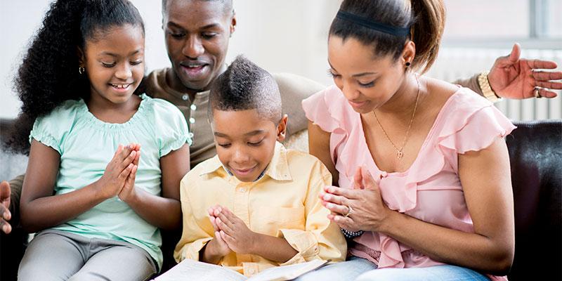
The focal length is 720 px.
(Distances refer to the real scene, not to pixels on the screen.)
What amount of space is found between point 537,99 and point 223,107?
103 inches

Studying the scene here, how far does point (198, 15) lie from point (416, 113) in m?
0.88

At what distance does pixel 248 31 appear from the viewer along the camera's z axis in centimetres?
482

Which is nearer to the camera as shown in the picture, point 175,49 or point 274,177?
point 274,177

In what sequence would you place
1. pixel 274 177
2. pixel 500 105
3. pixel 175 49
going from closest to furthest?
pixel 274 177
pixel 175 49
pixel 500 105

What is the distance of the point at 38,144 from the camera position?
219cm

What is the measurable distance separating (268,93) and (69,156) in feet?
2.13

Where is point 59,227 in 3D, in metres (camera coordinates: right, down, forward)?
(-0.67, 0.26, 2.17)

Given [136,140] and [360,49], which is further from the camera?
[136,140]

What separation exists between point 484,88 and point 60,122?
1.35 metres

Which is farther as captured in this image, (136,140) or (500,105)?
(500,105)

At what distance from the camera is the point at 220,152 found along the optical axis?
2.00 m

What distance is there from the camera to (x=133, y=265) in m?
2.06

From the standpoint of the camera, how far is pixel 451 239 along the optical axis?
72.5 inches

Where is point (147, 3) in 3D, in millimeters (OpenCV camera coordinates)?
(-730, -753, 3965)

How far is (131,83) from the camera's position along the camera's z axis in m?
2.18

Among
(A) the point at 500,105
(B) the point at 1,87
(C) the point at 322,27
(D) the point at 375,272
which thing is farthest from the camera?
(C) the point at 322,27

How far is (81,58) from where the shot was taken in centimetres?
225

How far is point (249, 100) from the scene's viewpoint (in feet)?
6.50

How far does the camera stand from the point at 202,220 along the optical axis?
83.6 inches

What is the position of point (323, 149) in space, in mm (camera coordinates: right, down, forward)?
(128, 28, 2172)

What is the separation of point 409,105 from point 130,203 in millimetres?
851

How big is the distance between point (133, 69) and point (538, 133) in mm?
1253
